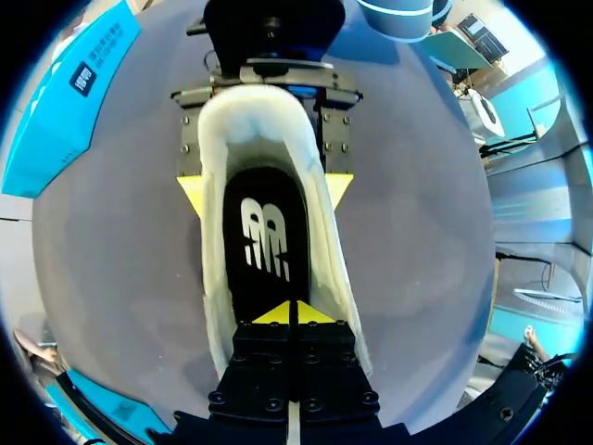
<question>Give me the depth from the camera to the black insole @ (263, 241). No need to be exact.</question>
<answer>About 5 in</answer>
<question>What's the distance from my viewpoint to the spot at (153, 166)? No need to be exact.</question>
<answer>About 6 in</answer>
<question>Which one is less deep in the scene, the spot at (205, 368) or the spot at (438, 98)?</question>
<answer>The spot at (205, 368)</answer>
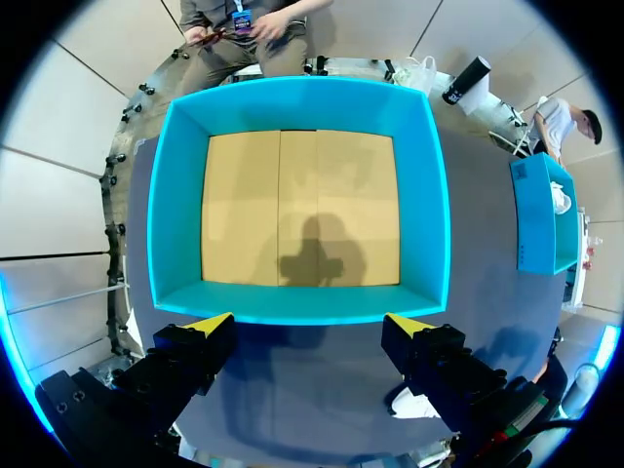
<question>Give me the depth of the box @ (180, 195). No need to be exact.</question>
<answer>About 11 in</answer>
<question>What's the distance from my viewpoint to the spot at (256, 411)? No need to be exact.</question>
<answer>About 13 in</answer>
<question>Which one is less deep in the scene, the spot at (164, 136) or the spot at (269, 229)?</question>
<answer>The spot at (164, 136)</answer>
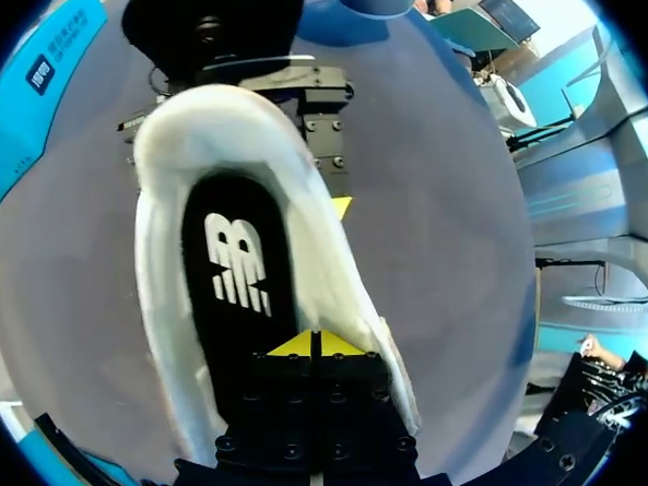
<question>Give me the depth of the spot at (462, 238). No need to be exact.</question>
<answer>About 8 in</answer>
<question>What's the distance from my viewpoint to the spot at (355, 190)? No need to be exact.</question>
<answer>About 7 in</answer>
